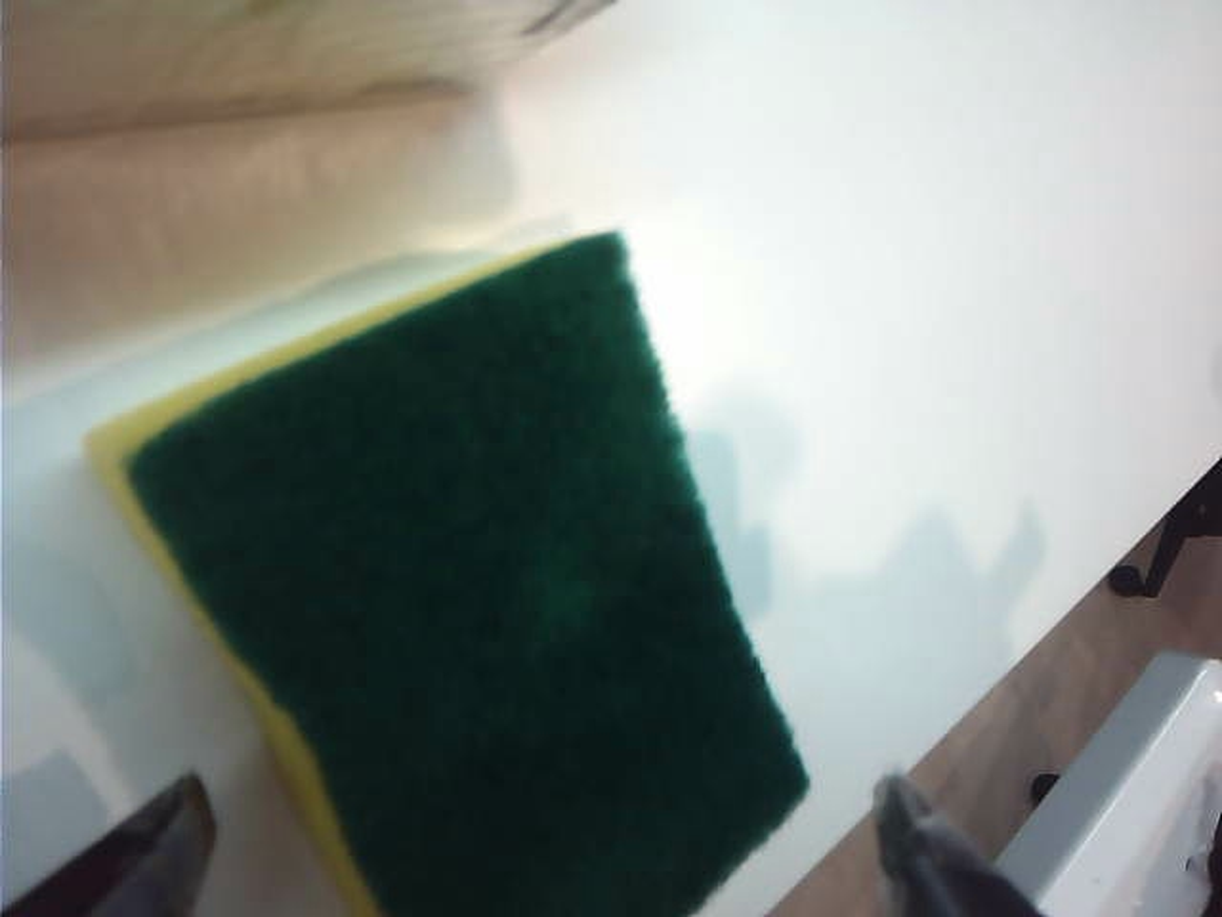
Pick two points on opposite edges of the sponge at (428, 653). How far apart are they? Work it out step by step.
Actual span: about 6.8 cm
Endpoints: (268, 716), (713, 543)
Span in the image = sqrt((713 - 268)^2 + (716 - 543)^2) = 477 px
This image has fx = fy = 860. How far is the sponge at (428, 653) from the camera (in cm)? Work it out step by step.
Distance = focal length * actual span / span in the image = 860 * 6.8 / 477 = 12.3 cm
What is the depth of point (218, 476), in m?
0.09
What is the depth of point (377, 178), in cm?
12.9
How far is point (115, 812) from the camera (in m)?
0.11
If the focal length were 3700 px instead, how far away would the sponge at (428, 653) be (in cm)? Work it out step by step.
Distance = focal length * actual span / span in the image = 3700 * 6.8 / 477 = 52.7 cm
